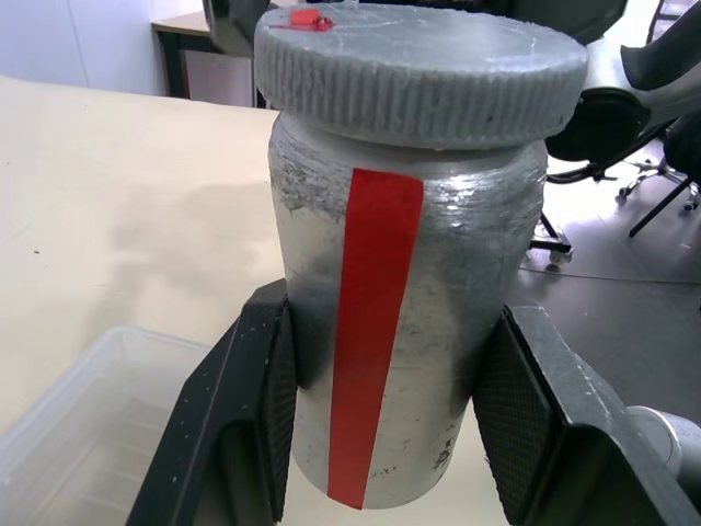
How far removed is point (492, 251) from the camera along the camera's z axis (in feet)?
0.208

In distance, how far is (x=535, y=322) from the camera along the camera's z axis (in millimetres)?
75

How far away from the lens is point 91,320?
283mm

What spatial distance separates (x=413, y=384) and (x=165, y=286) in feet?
0.929

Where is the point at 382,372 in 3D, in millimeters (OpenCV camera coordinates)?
(5, 18, 73)

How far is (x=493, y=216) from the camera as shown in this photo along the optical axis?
2.39 inches

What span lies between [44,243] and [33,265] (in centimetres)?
3.0

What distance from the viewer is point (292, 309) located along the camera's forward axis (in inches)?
3.08

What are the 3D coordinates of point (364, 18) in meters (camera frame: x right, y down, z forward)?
(0.002, -0.041, 0.070)

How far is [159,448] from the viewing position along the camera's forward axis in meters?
0.060

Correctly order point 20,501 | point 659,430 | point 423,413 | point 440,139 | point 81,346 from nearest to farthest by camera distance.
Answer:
point 440,139
point 423,413
point 20,501
point 81,346
point 659,430

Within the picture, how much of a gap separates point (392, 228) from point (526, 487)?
45mm

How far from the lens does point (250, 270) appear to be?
33.9cm

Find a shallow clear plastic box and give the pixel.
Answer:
[78, 427]

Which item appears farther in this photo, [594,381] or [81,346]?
[81,346]

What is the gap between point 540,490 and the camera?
63mm

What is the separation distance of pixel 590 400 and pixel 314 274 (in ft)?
0.144

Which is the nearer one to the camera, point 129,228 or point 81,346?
point 81,346
